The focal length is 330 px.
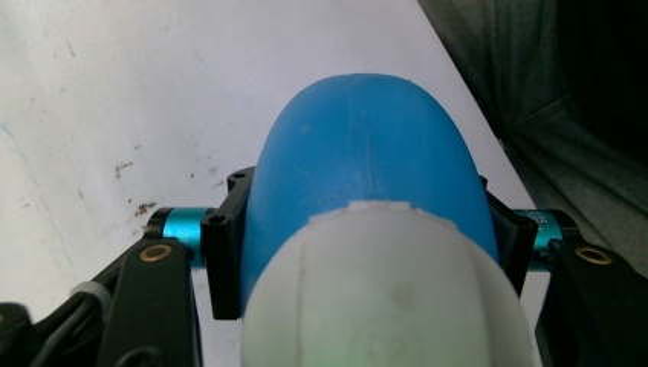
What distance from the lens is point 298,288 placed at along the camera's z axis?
0.199 ft

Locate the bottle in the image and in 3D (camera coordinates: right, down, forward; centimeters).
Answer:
[367,153], at (1.1, -0.8, 8.5)

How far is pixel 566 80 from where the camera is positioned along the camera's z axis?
0.309m

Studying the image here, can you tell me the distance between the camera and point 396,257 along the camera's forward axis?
6.2 centimetres

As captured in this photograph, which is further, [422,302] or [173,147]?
[173,147]

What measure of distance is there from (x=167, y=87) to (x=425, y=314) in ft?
0.791

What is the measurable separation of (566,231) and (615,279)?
2.2 centimetres

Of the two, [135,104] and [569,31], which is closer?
[135,104]

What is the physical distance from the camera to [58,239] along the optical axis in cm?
23.1

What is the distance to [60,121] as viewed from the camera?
237 millimetres

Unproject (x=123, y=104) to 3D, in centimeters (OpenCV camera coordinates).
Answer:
(-14.5, -5.7, 23.7)

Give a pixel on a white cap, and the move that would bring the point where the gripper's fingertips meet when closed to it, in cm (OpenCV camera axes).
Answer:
(382, 291), offset (0.1, 1.1, -5.6)

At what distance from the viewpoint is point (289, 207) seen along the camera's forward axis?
83mm

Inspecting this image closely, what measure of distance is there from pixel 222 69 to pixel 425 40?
14.8 centimetres

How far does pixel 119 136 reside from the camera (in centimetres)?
23.6

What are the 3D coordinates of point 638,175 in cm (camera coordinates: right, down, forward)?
(27.7, -0.8, 29.1)

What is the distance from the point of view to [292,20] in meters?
0.240

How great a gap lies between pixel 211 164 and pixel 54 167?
0.114m

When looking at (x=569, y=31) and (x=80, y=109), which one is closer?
(x=80, y=109)
